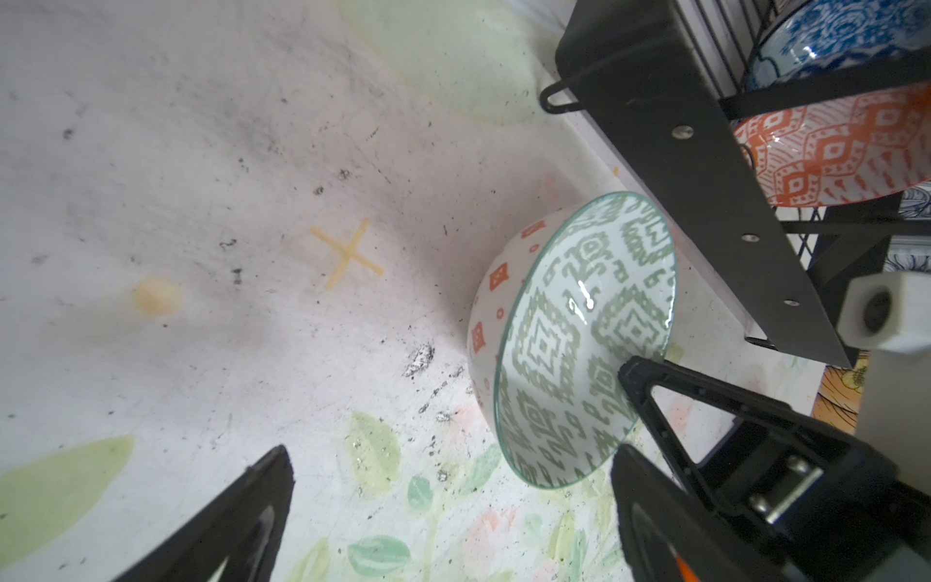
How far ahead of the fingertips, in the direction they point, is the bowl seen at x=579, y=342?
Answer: Approximately 9.0 centimeters.
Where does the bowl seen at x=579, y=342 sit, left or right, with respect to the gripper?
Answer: Right.
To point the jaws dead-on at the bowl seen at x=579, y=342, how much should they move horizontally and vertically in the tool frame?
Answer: Right 7.4 centimeters / down 2.6 centimeters.
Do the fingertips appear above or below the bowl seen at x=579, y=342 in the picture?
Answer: Below.
